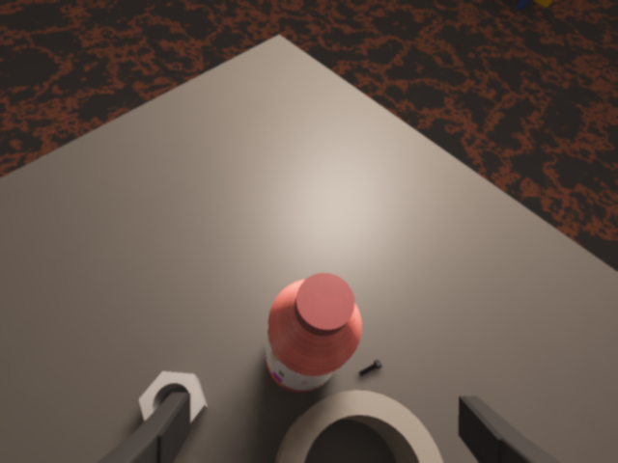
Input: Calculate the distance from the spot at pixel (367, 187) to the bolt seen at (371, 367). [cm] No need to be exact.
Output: 18 centimeters
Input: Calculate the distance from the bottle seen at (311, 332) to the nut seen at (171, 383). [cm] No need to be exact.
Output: 13 centimeters
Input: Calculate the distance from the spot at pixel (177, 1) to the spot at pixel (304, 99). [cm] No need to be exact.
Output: 196 centimeters
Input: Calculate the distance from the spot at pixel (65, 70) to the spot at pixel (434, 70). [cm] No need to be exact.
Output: 173 centimeters
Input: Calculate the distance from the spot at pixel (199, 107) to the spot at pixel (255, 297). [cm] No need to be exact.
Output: 24 centimeters
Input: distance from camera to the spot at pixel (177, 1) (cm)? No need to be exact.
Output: 196 centimeters
